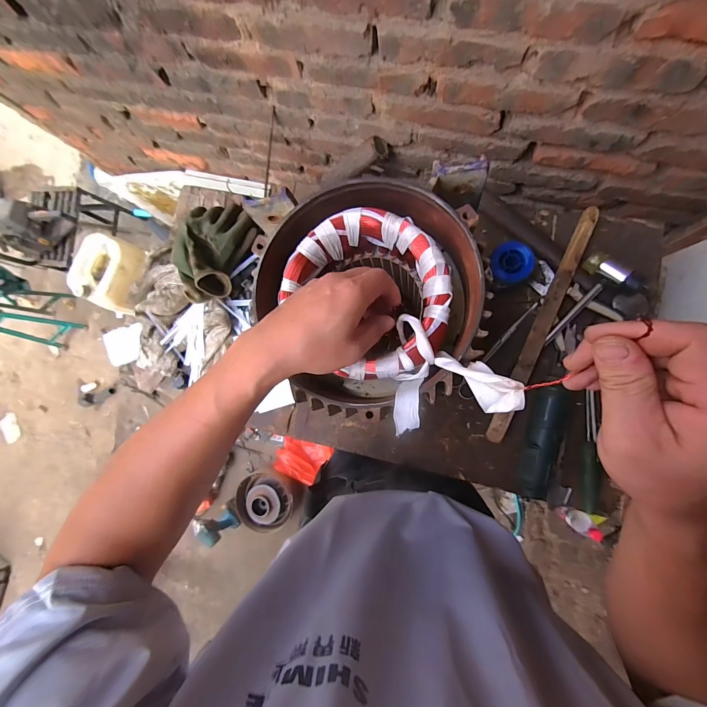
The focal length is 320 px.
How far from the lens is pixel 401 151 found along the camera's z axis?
758 millimetres

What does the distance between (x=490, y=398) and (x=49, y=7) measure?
1036 mm

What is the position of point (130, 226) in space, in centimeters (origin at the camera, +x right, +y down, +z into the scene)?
(-125.3, -71.5, 180.3)

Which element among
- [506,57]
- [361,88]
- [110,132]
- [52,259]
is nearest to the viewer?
[506,57]

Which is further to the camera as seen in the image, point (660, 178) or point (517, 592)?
point (660, 178)

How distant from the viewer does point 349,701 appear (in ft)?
0.618

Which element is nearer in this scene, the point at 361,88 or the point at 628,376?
the point at 628,376

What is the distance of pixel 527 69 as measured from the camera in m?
0.512

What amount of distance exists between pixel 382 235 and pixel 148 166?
130.0 cm

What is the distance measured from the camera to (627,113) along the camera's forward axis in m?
0.538

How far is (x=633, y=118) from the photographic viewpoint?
1.784 feet

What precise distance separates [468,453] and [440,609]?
0.991ft

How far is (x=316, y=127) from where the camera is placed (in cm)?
76.5

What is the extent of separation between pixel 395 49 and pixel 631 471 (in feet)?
2.208

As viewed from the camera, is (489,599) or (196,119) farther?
(196,119)

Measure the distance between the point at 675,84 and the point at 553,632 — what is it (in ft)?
2.421

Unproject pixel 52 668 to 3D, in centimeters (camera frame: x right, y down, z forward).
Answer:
(-16.8, 17.6, 17.9)

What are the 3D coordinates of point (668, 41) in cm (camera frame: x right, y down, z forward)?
(42.2, -41.8, 43.1)

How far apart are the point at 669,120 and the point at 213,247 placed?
0.797m

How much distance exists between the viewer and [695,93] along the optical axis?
1.593 ft

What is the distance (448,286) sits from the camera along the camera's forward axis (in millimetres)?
300

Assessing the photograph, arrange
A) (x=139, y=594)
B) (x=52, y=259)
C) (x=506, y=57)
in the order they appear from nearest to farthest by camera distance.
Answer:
(x=139, y=594)
(x=506, y=57)
(x=52, y=259)

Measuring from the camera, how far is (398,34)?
50.6 cm
